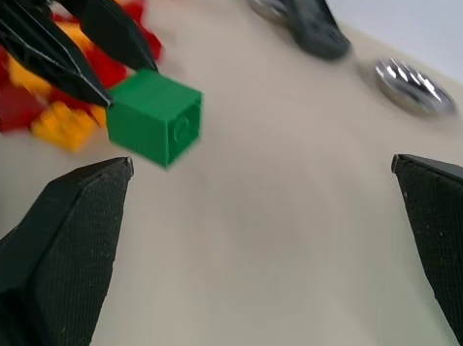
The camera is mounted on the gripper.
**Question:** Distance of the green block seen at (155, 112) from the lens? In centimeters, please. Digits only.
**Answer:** 18.2

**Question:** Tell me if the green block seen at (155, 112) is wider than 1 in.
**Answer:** Yes.

